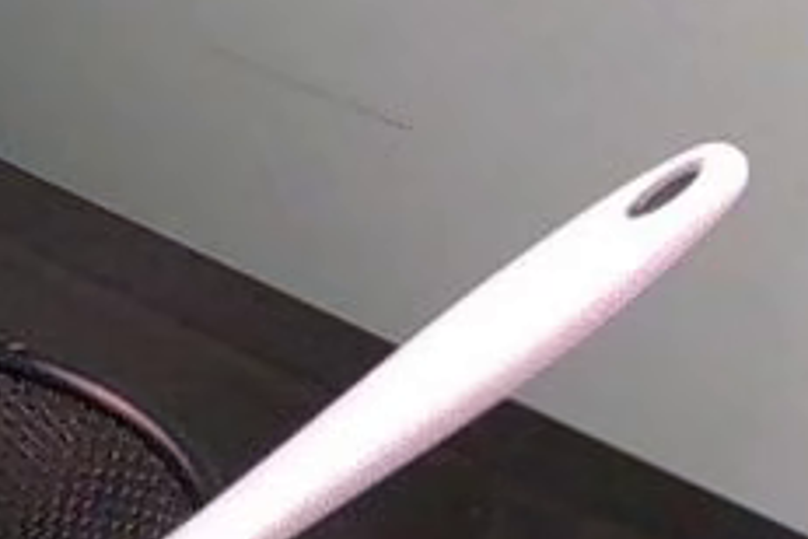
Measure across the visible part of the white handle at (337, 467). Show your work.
Real span ≈ 1.2 cm
Endpoints: (305, 424), (357, 494)
Span in pixels = √((357 - 305)² + (494 - 424)²) = 87 px
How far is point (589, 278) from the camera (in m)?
0.16
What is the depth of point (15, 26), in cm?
80.9
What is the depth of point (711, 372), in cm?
75.2
